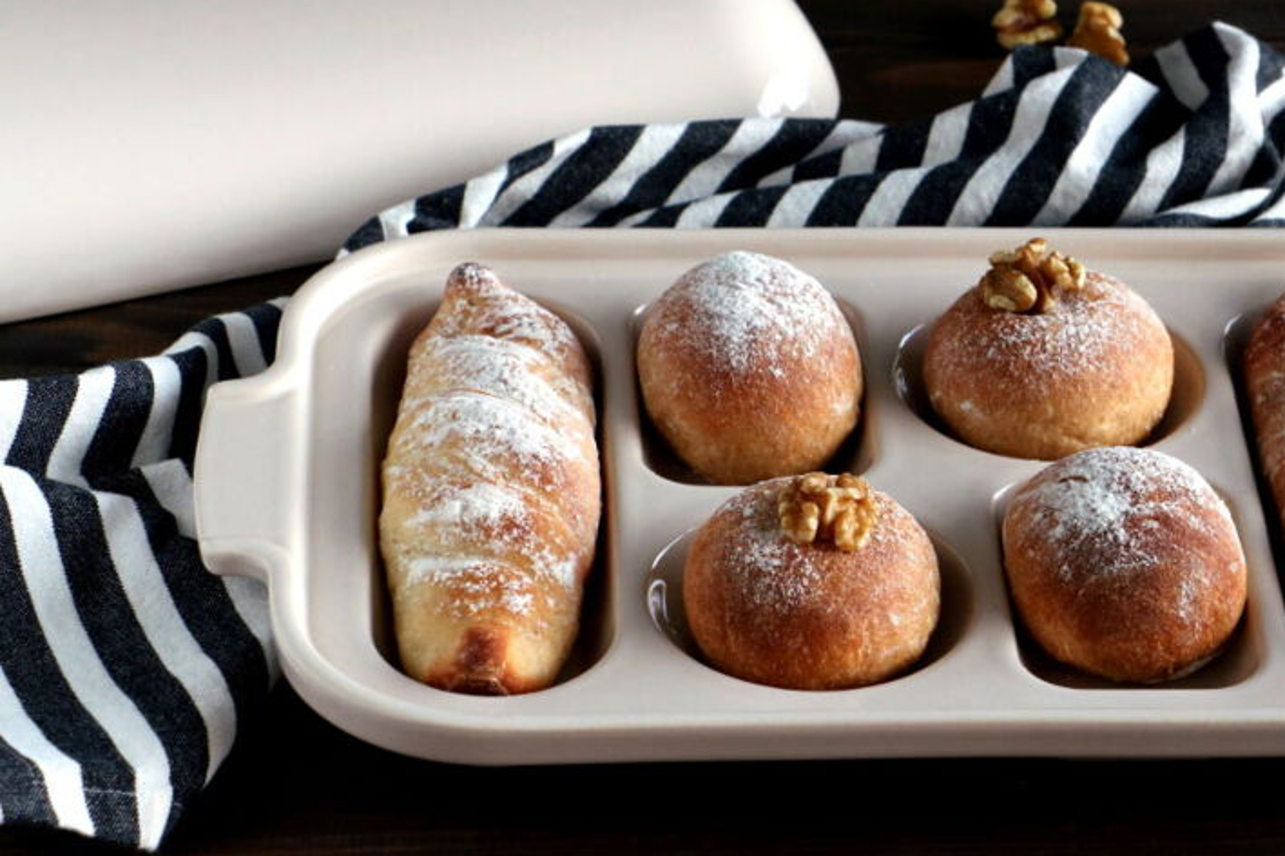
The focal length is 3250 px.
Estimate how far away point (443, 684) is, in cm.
83.6
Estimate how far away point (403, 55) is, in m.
1.047
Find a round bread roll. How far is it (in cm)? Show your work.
Location: (812, 584)
Opposite edges: (684, 583), (939, 586)
Size in pixels = √((939 - 684)² + (586 - 583)²) = 255 px
Real size ≈ 6.7 cm
Depth = focal length · real size / size in pixels = 3250 · 6.7 / 255 = 85.4 cm
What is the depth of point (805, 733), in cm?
82.3
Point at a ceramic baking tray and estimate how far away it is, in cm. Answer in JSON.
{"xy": [957, 492], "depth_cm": 90.8}
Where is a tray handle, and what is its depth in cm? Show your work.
Location: (247, 476)
Opposite edges: (241, 575), (254, 376)
Size in pixels = √((254 - 241)² + (575 - 376)²) = 199 px
Real size ≈ 5.4 cm
Depth = focal length · real size / size in pixels = 3250 · 5.4 / 199 = 88.2 cm
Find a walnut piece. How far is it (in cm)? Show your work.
Location: (1030, 278)
Opposite edges: (977, 289), (1084, 267)
Size in pixels = √((1084 - 977)² + (289 - 267)²) = 109 px
Real size ≈ 3.1 cm
Depth = focal length · real size / size in pixels = 3250 · 3.1 / 109 = 92.4 cm
